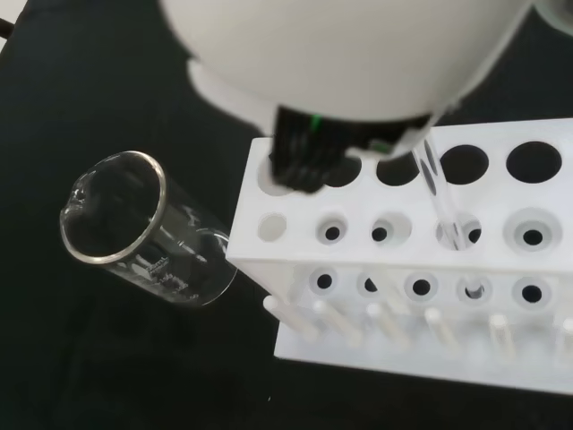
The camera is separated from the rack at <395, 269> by 257 mm.
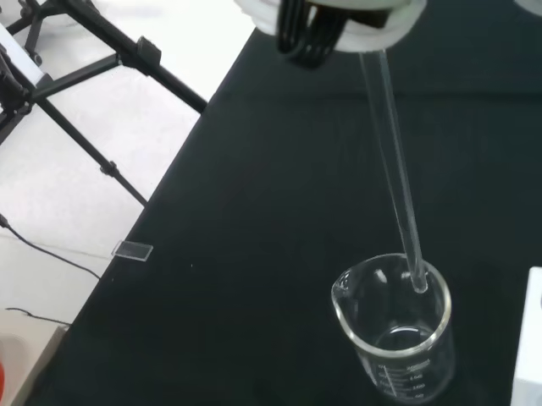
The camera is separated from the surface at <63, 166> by 2100 mm.
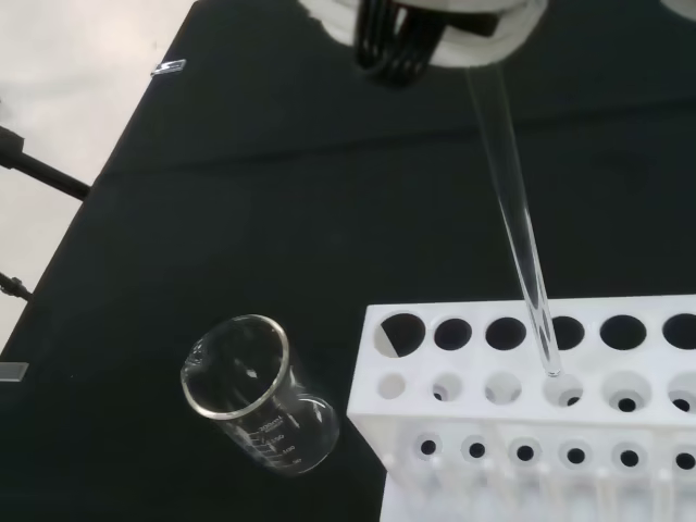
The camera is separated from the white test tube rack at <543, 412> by 322 mm.
